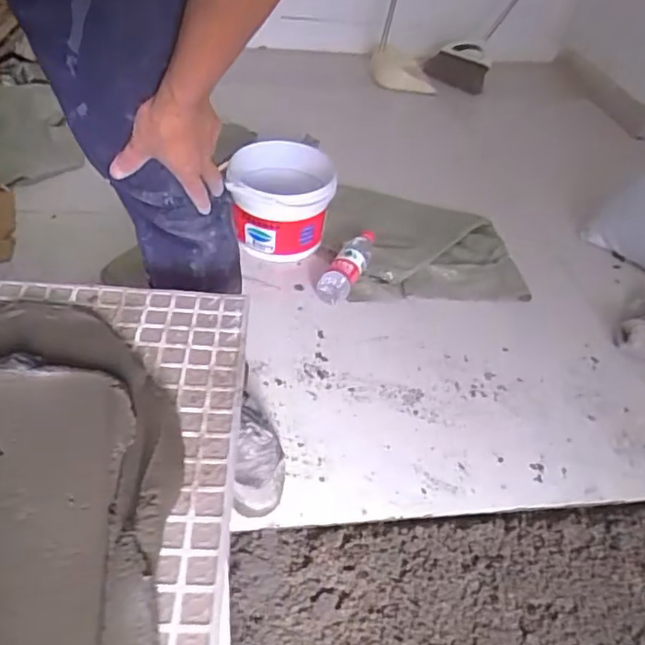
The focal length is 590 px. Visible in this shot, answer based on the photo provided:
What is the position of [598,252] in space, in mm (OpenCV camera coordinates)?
(699, -177, 1512)

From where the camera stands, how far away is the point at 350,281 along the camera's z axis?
1.197 meters

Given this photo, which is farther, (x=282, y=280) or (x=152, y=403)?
(x=282, y=280)

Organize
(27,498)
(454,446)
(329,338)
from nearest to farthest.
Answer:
1. (27,498)
2. (454,446)
3. (329,338)

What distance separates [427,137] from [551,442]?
1.467 m

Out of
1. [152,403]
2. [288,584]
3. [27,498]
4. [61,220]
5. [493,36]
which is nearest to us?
[27,498]

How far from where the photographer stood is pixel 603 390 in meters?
1.107

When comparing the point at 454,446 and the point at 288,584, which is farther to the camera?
the point at 454,446

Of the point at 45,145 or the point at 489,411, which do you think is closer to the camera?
the point at 489,411

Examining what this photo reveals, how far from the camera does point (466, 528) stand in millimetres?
882

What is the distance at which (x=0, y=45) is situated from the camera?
185.7 centimetres

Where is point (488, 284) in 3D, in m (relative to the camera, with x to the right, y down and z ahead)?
(0.371, -0.085, 1.326)

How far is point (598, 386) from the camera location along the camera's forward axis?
1117mm

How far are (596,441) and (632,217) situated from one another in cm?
72.9

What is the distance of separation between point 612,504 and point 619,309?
0.489 metres

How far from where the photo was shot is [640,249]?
143.3cm

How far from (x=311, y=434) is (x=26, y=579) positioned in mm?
579

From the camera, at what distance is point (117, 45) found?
57.3 cm

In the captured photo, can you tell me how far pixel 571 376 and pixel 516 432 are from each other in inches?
8.13

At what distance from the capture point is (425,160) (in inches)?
87.23

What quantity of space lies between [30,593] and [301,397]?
0.629 meters

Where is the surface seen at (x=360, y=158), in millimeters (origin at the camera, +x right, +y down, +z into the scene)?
(141, -608, 2177)

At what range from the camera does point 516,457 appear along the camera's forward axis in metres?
0.974
